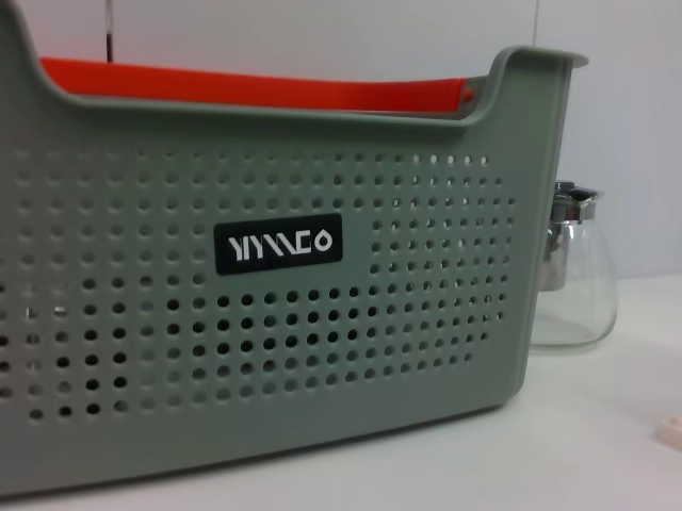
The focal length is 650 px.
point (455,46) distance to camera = 23.9 inches
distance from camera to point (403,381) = 12.7 inches
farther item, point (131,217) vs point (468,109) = Point (468,109)
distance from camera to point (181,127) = 9.8 inches
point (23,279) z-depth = 9.4 inches
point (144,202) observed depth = 9.9 inches
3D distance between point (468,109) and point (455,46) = 7.1 inches
